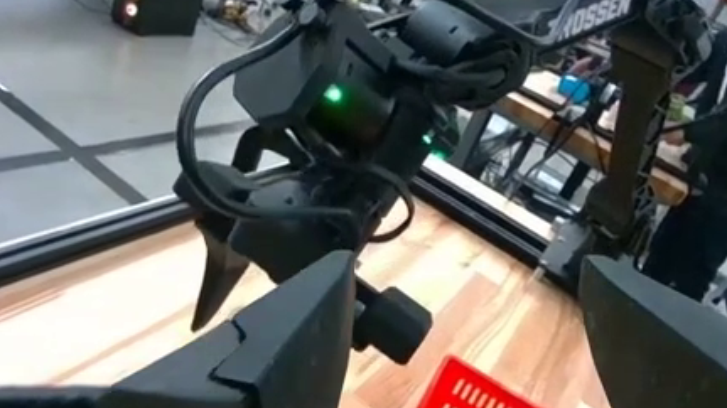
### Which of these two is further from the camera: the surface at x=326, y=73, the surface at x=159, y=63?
the surface at x=159, y=63

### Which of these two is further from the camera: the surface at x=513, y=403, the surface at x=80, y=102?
the surface at x=80, y=102

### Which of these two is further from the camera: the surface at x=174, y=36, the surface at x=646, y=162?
the surface at x=174, y=36

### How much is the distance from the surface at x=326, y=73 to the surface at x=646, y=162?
0.45 metres

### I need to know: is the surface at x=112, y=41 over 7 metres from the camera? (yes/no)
no

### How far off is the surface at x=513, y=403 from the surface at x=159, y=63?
3.23 metres

